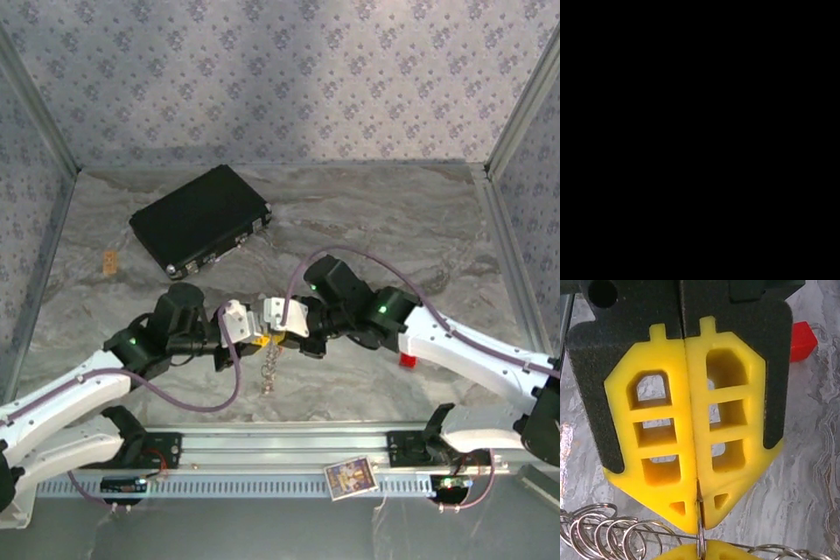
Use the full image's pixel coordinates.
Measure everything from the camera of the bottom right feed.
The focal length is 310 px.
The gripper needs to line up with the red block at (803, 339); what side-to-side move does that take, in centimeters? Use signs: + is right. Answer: 10.8
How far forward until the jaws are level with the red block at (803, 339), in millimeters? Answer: 257
